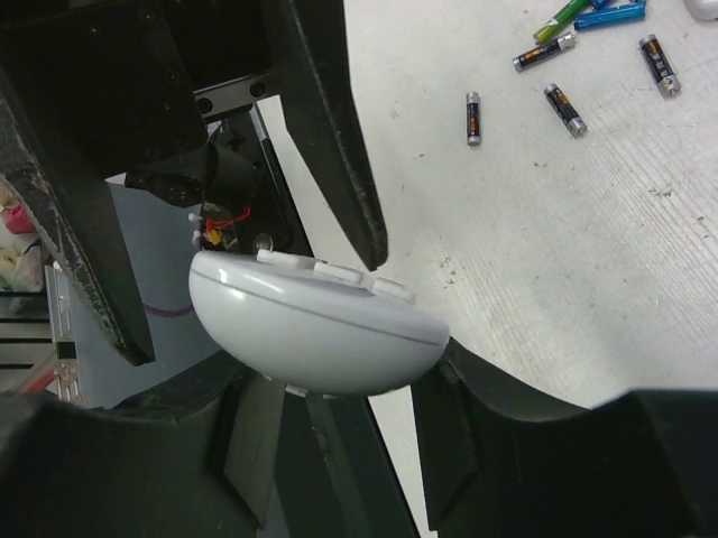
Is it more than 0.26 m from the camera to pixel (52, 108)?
no
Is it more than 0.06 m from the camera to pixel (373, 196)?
yes
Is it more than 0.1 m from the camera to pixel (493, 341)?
yes
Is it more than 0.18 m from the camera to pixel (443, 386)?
no
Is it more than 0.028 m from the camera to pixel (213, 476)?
yes
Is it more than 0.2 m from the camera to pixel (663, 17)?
yes
